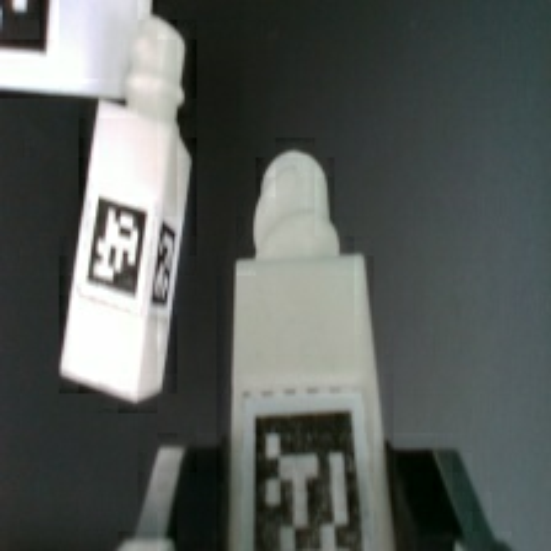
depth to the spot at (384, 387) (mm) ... 174
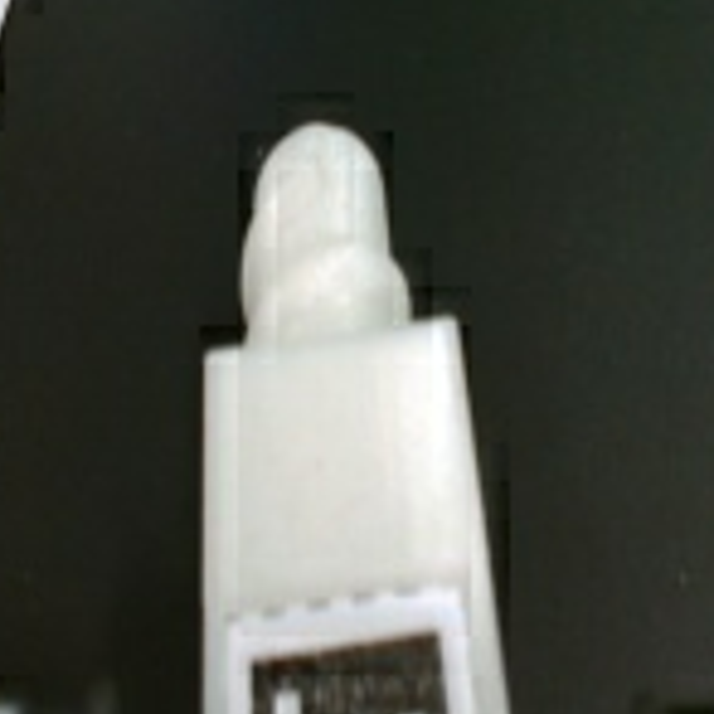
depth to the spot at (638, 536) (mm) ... 117
